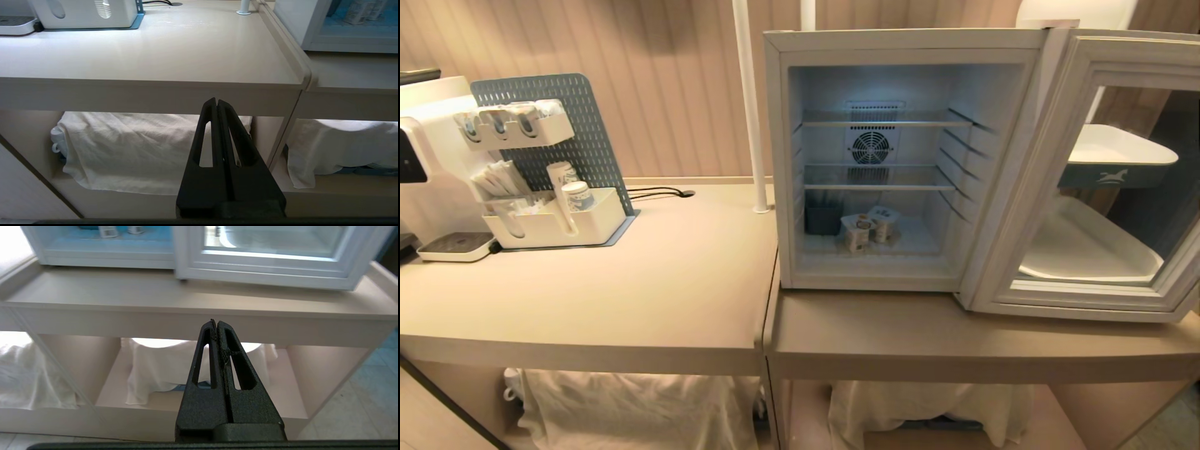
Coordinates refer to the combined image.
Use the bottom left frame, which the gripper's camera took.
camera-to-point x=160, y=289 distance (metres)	0.448
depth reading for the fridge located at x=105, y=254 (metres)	0.479
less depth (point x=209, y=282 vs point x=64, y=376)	point x=209, y=282
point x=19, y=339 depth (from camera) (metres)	0.746
